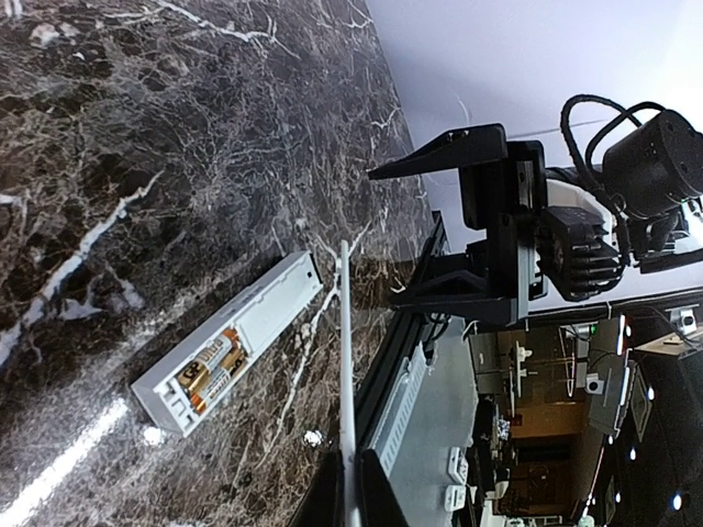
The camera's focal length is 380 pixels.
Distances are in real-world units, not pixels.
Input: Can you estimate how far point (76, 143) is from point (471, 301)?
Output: approximately 0.236 metres
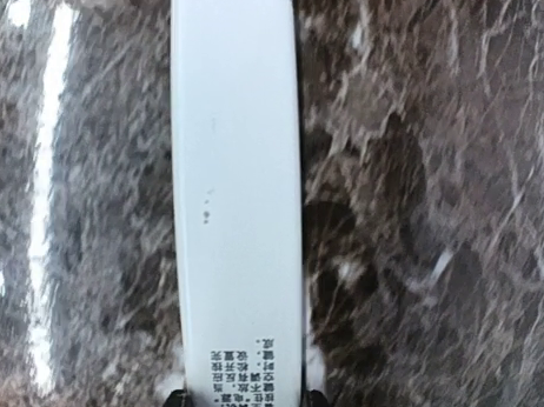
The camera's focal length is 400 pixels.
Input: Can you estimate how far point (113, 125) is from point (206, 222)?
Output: approximately 0.032 metres
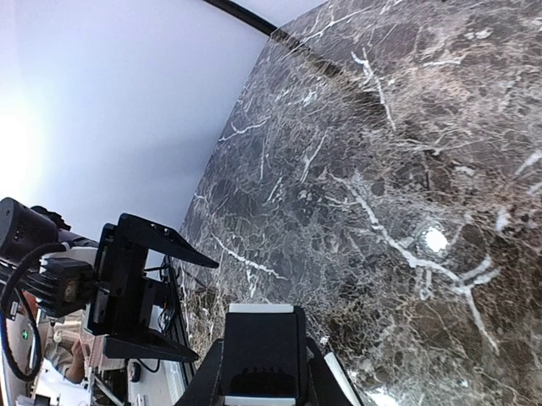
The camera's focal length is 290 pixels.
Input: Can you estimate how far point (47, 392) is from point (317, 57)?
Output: approximately 3.917 metres
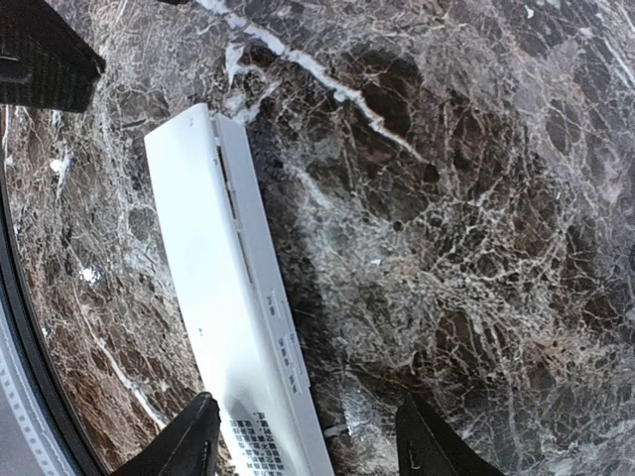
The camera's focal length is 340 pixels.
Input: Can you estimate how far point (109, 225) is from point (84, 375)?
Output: approximately 0.095 metres
